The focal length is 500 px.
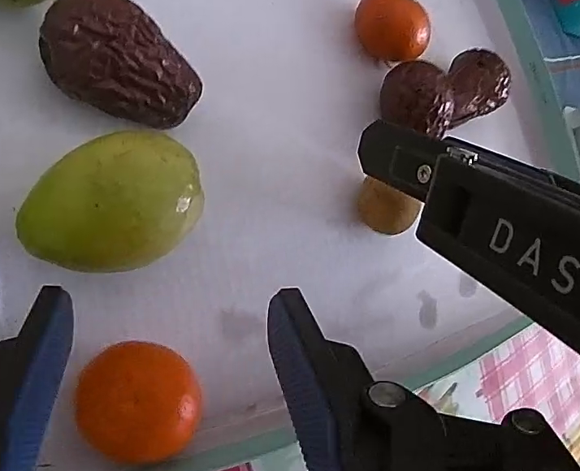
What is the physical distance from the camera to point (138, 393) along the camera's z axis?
0.402 feet

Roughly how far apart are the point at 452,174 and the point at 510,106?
8.62 inches

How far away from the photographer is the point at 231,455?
0.446 ft

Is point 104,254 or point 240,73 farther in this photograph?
point 240,73

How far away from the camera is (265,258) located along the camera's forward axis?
17.7 cm

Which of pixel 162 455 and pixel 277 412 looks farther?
pixel 277 412

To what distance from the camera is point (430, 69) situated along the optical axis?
0.196m

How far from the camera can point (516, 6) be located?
260 mm

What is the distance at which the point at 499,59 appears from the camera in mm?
226

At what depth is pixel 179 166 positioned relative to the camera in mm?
129

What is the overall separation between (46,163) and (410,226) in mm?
149

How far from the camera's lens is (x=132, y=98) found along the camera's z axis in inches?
5.59

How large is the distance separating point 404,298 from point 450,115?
0.253ft

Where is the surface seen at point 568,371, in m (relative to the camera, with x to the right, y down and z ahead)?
(0.180, 0.089, 0.273)

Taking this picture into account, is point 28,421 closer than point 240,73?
Yes

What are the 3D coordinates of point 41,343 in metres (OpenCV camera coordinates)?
(-0.047, 0.023, 0.088)

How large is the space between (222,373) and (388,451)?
0.100 metres

